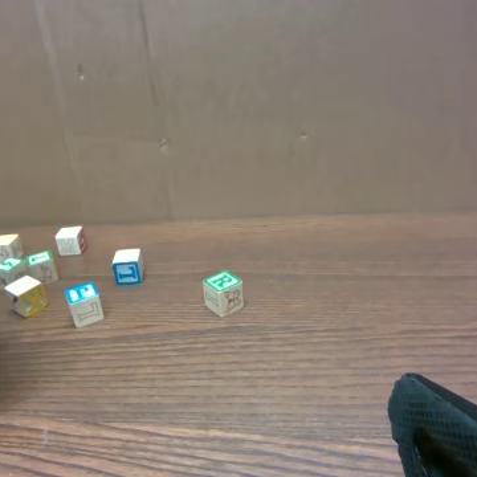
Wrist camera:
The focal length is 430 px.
Would pulling the blue-faced cube near 129,269 toward the green-faced cube near 220,285 mean dragging it to the left in the image?

no

Suppose the blue-faced cube near 129,269 gets bumped rightward in the photo. Does that move it toward the centre?

yes

Which of the green-faced cube near 220,285 or the wooden cube near 25,290 would a right-to-left scan of the image pass over first?

the green-faced cube

